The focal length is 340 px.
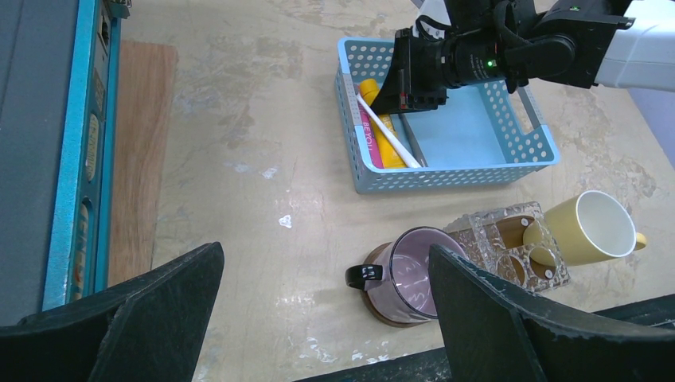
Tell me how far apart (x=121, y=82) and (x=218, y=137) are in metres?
0.140

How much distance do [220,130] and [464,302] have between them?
425mm

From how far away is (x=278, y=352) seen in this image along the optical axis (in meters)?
0.373

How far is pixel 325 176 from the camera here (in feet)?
1.551

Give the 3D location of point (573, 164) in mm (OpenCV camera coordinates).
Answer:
(412, -50, 605)

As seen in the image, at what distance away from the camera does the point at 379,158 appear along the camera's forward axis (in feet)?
1.591

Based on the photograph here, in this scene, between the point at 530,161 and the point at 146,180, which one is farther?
the point at 530,161

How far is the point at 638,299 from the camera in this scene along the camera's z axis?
1.716 feet

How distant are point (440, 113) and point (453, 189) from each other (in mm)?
137

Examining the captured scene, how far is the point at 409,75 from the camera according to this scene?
42.0 centimetres

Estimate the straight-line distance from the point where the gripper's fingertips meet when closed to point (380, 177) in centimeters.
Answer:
27.6

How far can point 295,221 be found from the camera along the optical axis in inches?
17.19

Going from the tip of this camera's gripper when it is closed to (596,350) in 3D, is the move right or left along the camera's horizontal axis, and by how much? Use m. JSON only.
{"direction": "right", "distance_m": 0.046}

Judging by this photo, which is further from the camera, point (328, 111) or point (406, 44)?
point (328, 111)

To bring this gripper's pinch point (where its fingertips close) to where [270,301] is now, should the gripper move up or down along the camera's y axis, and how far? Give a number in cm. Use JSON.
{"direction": "down", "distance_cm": 10.0}

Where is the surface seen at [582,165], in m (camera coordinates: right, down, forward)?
(0.430, -0.048, 0.609)

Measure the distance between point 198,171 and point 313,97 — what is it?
0.202m

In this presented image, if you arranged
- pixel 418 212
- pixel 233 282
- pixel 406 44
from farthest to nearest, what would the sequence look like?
pixel 418 212, pixel 406 44, pixel 233 282

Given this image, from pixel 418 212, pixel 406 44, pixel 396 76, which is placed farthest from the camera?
pixel 418 212

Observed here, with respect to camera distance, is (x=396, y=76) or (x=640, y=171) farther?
(x=640, y=171)

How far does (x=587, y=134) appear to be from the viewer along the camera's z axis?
0.647 metres

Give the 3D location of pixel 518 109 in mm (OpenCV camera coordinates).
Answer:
(325, -153, 628)

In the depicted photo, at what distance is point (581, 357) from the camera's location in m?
0.055

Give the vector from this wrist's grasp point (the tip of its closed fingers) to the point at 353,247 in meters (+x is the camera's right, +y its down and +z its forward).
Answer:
(0.023, 0.046, 0.294)

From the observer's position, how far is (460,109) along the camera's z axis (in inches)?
22.98

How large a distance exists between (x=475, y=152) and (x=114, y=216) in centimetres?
50.7

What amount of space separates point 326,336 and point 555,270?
0.266 m
